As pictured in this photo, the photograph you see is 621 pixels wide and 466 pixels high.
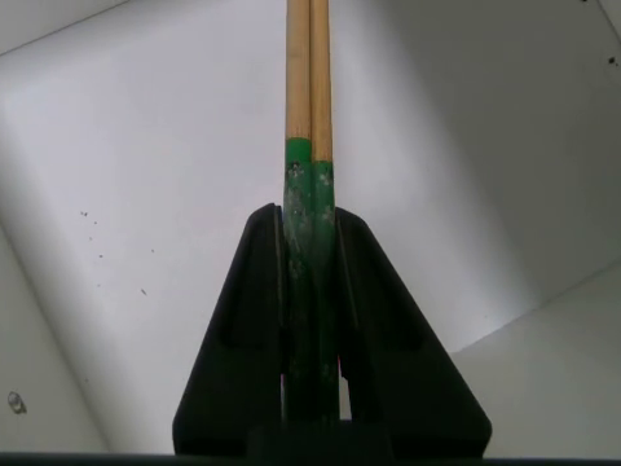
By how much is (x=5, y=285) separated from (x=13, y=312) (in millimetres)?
16

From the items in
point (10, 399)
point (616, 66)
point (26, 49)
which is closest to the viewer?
point (10, 399)

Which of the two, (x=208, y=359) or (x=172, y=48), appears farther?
(x=172, y=48)

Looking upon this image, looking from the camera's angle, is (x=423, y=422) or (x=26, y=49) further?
(x=26, y=49)

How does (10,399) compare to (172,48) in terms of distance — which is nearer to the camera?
(10,399)

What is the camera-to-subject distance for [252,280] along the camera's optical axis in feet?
0.305

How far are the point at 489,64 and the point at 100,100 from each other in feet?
0.785

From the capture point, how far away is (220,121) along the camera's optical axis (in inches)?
9.64

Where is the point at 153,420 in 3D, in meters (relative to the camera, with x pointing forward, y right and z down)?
(0.227, -0.088, 0.104)

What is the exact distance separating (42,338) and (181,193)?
0.110 meters

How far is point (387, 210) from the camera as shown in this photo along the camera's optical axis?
253mm

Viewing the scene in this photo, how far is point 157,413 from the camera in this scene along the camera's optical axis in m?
0.227

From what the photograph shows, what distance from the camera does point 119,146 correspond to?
23.5cm

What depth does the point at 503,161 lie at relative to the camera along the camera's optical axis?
267 millimetres

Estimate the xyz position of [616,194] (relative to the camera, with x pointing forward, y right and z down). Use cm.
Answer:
(27.1, 18.6, -2.3)

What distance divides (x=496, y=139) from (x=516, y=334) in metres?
0.117

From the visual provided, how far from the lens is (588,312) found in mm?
247

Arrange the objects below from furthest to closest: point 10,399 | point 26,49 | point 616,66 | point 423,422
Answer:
point 616,66 → point 26,49 → point 10,399 → point 423,422

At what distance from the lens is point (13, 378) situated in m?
0.181

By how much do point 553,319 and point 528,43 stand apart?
171 mm

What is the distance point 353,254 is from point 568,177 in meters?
0.228

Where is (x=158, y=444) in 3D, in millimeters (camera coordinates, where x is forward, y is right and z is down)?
(226, -85, 118)

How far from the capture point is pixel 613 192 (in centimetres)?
27.2
